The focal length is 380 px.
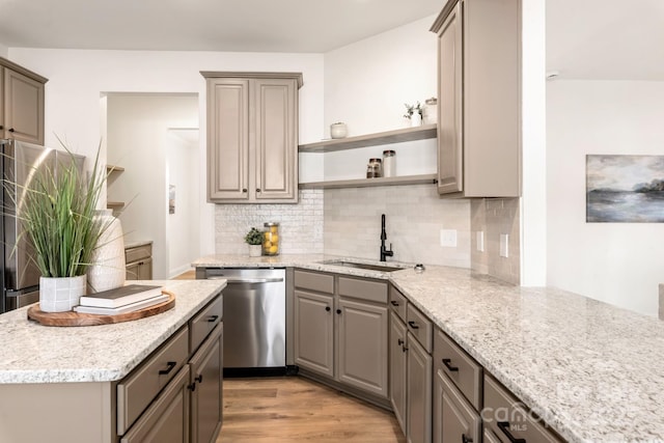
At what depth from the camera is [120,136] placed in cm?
530

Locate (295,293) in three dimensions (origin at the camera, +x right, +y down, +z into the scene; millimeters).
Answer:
(-295, 574, 3020)

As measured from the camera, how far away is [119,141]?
17.5 ft

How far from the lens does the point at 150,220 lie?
18.0 feet

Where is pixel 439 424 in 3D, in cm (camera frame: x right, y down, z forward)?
(43, 81, 151)

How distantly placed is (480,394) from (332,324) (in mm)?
1753

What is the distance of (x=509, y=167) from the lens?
6.53ft

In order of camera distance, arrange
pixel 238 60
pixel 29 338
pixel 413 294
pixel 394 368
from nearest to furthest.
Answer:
pixel 29 338 → pixel 413 294 → pixel 394 368 → pixel 238 60

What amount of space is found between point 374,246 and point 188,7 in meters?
2.39

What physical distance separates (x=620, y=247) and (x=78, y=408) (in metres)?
5.27

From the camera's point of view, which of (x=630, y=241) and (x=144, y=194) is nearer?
(x=630, y=241)

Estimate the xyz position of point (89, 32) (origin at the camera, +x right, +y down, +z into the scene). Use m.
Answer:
(-2.07, -1.62, 3.22)

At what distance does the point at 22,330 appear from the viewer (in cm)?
123

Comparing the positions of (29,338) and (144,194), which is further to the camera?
(144,194)

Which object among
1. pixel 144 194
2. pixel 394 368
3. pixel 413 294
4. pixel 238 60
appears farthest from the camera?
pixel 144 194

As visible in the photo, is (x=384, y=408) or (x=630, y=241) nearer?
(x=384, y=408)

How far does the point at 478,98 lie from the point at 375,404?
2063 mm

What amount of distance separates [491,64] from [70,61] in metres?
3.71

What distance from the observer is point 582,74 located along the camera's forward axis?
168 inches

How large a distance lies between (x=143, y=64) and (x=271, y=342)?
285 centimetres

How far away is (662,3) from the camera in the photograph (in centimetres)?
281

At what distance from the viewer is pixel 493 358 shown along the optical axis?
98 cm

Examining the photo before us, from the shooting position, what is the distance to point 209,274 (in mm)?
3033
